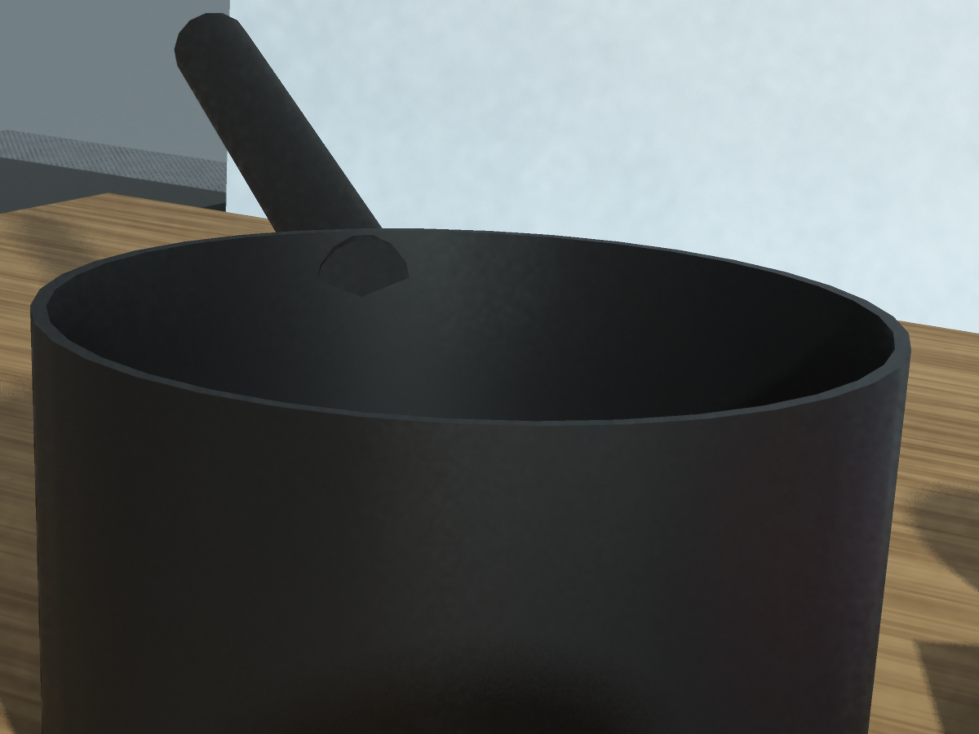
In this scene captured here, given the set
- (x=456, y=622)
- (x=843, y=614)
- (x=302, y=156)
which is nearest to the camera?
(x=456, y=622)

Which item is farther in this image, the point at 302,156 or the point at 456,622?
the point at 302,156

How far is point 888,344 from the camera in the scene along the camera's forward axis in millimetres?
497

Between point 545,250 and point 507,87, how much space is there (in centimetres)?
57.5

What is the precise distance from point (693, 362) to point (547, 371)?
3.6 cm

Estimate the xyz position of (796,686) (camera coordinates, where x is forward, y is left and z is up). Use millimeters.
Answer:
(452, -55, -57)

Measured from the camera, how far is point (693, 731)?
0.438 m

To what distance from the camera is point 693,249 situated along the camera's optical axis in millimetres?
1106

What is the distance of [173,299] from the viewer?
0.545 metres

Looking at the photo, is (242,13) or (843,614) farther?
(242,13)

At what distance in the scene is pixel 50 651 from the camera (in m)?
0.478

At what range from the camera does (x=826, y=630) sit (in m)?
0.457

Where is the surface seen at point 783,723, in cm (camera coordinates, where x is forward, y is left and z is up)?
(45.2, -5.2, -6.4)

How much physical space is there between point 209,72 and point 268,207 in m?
0.084

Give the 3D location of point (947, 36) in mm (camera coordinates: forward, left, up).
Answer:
(1027, -186, 134)

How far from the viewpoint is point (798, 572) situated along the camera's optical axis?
1.460 ft

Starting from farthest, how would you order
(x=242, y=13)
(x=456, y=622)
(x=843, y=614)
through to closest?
(x=242, y=13) → (x=843, y=614) → (x=456, y=622)

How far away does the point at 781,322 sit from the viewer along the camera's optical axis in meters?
0.544

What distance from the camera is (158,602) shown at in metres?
0.440

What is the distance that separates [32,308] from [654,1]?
65.0cm

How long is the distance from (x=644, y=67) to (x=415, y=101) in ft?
0.395

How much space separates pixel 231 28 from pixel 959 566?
0.810 ft

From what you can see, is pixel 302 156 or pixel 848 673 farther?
pixel 302 156
